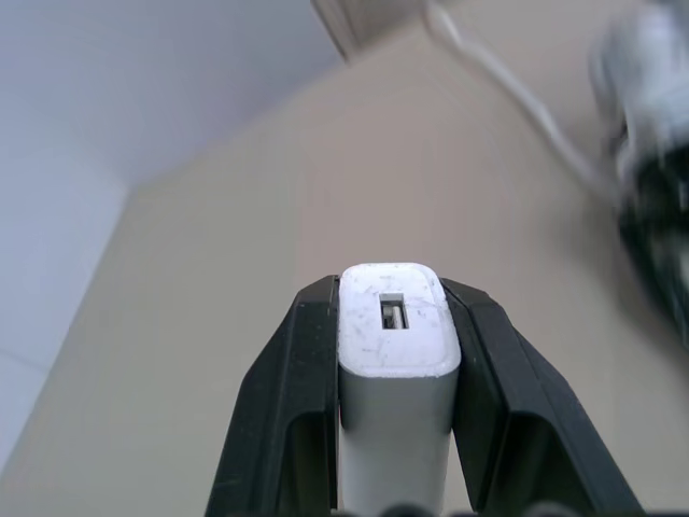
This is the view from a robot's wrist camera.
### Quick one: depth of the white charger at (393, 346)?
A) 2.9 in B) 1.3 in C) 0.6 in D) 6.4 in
A)

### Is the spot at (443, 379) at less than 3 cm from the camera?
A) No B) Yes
A)

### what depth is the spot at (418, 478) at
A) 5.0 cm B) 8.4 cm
B)

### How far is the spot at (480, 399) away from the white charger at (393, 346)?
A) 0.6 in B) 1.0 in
A)

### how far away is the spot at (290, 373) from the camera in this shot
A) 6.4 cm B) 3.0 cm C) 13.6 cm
A)

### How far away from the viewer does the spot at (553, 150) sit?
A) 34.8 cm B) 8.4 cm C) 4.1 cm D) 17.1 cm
A)

